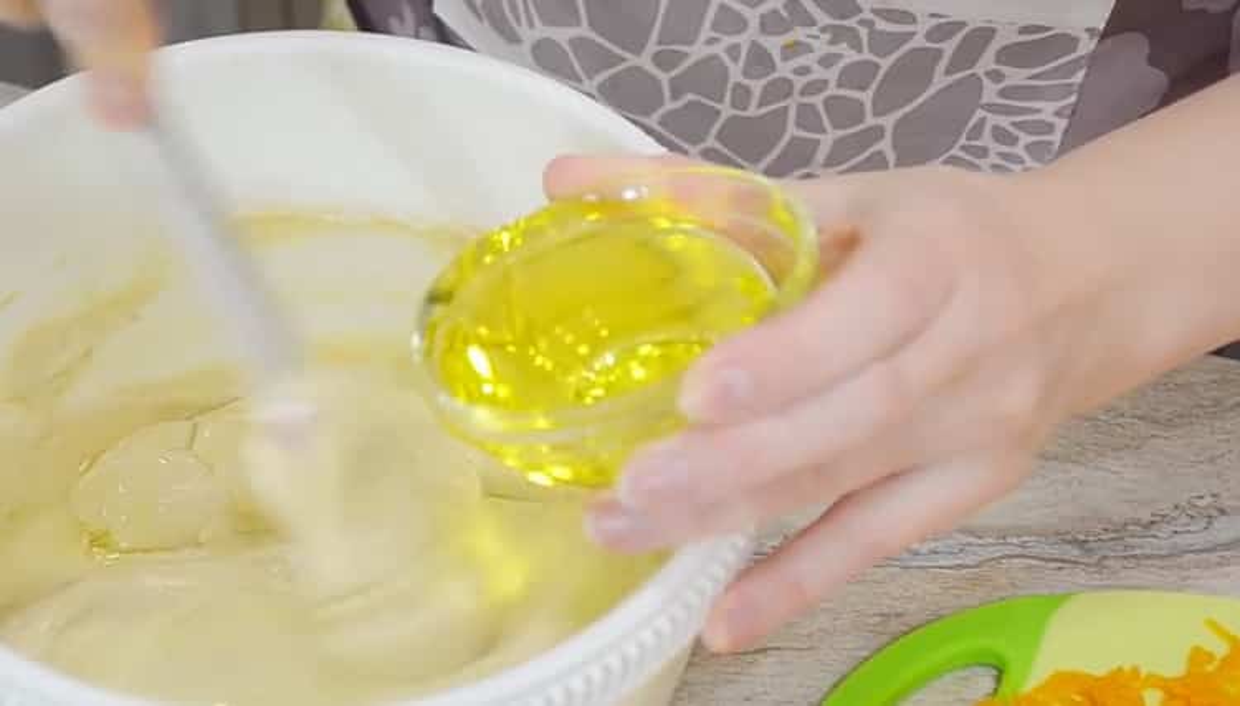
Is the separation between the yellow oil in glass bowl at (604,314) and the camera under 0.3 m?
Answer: No.
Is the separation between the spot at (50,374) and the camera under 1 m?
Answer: Yes.
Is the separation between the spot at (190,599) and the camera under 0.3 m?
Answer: No.
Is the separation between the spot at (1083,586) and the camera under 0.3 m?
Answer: No.
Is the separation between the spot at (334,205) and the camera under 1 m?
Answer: Yes.
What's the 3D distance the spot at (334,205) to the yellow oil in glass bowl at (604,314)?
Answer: Around 0.124 m.
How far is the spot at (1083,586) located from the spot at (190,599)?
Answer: Somewhere around 0.254 m.
